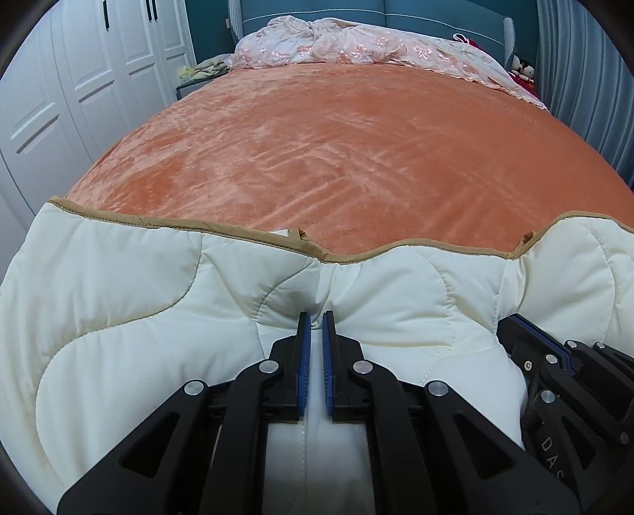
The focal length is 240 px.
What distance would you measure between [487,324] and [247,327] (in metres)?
0.125

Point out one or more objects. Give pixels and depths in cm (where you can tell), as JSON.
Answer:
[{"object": "orange plush blanket", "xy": [336, 150], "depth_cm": 23.8}, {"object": "teal headboard", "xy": [436, 11]}, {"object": "grey curtain", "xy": [586, 79]}, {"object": "cream quilted comforter", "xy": [130, 285], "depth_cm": 9.4}, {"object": "crumpled pink floral cover", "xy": [357, 47]}]

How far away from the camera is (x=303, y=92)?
424mm

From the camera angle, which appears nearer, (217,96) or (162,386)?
(162,386)

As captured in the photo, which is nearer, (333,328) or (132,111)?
(333,328)

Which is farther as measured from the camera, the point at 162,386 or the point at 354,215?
the point at 354,215

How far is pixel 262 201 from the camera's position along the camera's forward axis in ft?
0.628

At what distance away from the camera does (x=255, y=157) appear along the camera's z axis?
9.46 inches

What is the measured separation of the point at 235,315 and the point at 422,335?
87 mm

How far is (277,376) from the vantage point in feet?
0.235

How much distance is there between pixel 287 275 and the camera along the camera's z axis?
0.115 metres

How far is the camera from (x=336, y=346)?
0.088 metres

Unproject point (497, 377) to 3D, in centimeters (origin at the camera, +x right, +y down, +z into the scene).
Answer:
(8.3, 5.5, 7.9)

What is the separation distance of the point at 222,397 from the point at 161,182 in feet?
0.851

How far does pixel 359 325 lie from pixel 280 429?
0.062 m

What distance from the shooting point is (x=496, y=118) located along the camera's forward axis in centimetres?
36.0

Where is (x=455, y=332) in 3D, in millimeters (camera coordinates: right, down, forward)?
(68, 37, 102)

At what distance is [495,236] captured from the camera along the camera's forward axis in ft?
0.503
